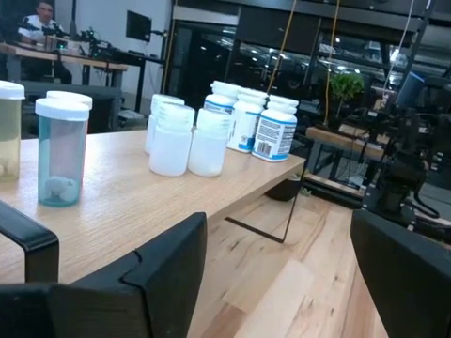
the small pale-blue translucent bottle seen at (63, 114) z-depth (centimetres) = 16
